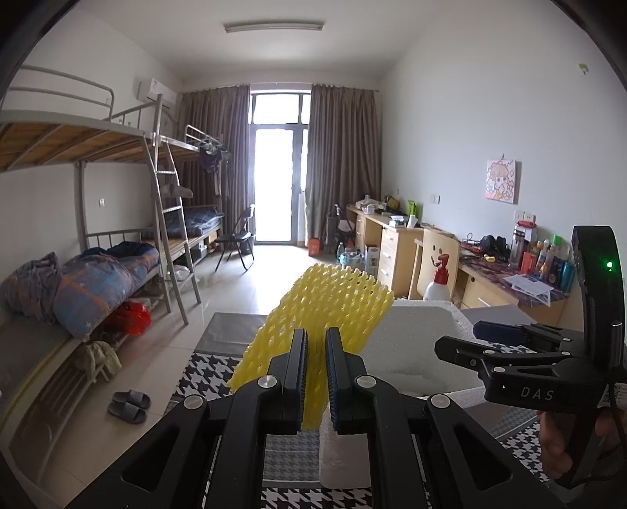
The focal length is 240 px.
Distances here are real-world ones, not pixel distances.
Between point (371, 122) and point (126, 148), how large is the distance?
3415 millimetres

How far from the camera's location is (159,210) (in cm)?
139.4

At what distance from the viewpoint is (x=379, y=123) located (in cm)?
326.6

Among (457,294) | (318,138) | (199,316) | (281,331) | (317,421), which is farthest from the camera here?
(318,138)

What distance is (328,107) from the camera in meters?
3.130

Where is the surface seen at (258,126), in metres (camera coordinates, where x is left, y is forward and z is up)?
(0.913, 3.279, 2.352)

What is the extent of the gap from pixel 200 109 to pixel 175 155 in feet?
4.664

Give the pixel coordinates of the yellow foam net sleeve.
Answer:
(325, 309)

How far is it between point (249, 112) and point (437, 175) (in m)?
2.968

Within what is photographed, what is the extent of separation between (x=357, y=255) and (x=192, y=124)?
3318mm

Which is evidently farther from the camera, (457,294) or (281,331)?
(457,294)

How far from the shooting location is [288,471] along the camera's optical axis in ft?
0.694

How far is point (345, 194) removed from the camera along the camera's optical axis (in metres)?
3.643

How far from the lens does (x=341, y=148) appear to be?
3384 mm

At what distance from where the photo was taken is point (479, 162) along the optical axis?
1.402 m

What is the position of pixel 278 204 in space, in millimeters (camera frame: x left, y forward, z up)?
(593, 3774, 1113)

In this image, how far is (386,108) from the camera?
9.838ft

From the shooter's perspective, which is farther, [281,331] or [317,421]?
[281,331]
